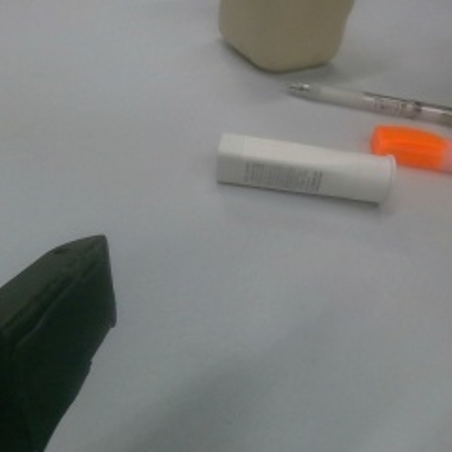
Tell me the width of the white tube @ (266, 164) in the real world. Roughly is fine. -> 24 mm.
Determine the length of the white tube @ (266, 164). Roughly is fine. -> 86 mm.
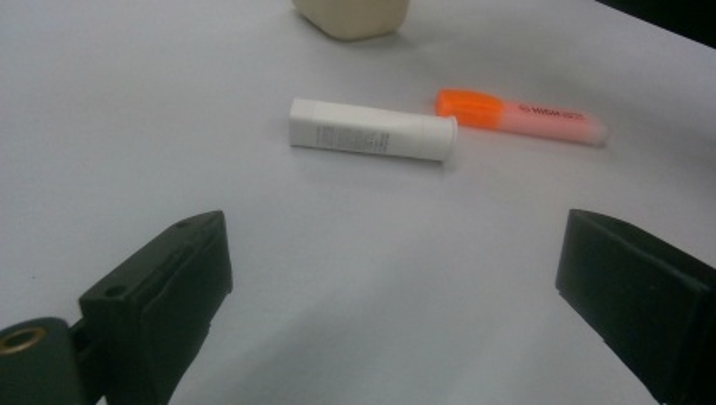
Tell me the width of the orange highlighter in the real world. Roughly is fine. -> 19 mm.
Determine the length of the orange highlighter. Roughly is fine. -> 120 mm.
